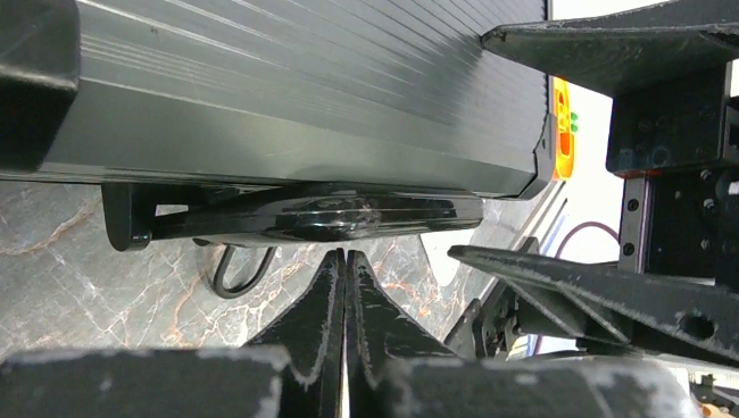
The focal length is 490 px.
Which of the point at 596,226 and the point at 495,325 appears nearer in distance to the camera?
the point at 495,325

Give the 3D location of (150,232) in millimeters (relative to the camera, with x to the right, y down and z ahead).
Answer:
(-60, 6, 133)

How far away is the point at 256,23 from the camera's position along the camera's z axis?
4.05 inches

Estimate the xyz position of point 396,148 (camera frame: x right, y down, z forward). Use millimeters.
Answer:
(8, -18, 148)

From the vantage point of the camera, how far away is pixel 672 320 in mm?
154

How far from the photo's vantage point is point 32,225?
0.492ft

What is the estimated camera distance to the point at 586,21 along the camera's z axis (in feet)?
0.599

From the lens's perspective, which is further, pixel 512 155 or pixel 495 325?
pixel 495 325

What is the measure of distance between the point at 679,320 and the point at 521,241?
43.0 centimetres

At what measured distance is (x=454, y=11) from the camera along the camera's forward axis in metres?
0.184

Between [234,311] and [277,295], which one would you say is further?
[277,295]

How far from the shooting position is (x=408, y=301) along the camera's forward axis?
13.82 inches

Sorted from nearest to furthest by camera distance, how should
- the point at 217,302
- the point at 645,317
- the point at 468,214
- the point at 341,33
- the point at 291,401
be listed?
the point at 291,401 → the point at 341,33 → the point at 645,317 → the point at 468,214 → the point at 217,302

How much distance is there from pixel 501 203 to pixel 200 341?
0.381 metres

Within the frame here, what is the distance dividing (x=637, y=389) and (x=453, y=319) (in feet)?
1.297

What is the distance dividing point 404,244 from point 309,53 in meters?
0.241

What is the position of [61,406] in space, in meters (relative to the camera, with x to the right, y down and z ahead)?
(-0.020, 0.013, 0.031)

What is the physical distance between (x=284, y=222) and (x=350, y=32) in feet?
0.178

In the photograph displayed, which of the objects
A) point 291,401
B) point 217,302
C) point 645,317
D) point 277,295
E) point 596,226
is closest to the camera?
point 291,401

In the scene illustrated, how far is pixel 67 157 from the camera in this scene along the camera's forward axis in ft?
0.248

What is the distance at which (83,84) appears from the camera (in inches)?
2.81

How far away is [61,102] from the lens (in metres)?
0.064
